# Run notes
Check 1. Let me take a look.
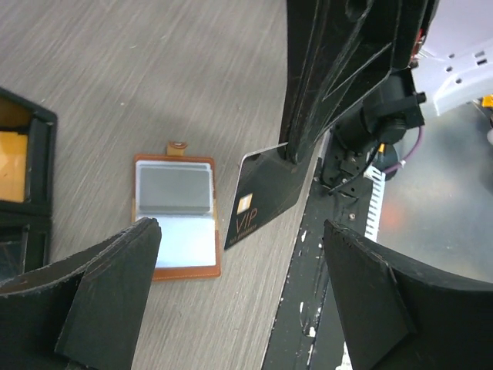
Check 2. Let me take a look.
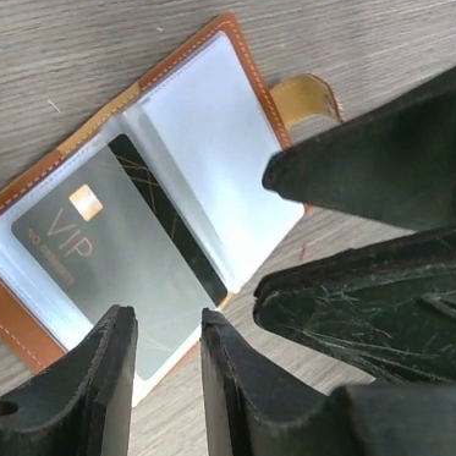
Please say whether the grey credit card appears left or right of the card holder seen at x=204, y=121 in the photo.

left

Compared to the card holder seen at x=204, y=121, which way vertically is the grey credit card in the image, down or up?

down

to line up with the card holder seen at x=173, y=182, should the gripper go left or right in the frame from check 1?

left

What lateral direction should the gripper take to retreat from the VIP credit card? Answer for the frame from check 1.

left

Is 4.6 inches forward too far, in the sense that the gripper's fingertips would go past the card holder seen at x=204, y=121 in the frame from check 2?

Yes

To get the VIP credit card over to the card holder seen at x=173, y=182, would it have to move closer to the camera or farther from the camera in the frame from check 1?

farther

